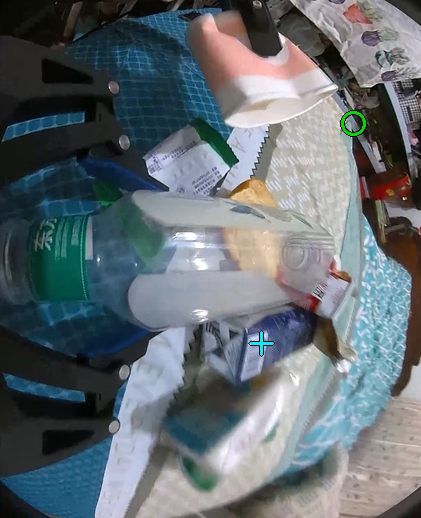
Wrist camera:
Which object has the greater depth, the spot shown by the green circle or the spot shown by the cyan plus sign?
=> The spot shown by the green circle is further.
